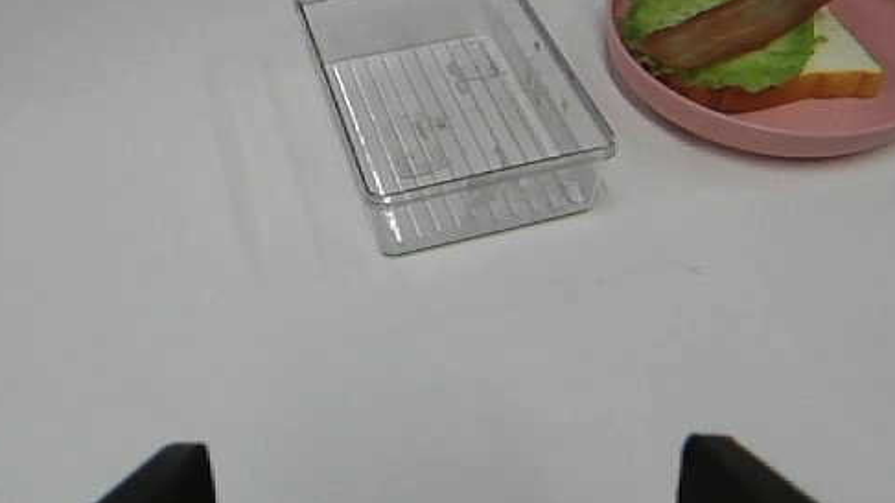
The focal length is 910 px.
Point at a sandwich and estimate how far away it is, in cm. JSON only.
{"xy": [737, 45], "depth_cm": 54.2}
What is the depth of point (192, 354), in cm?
43.8
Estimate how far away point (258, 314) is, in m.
0.453
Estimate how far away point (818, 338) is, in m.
0.443
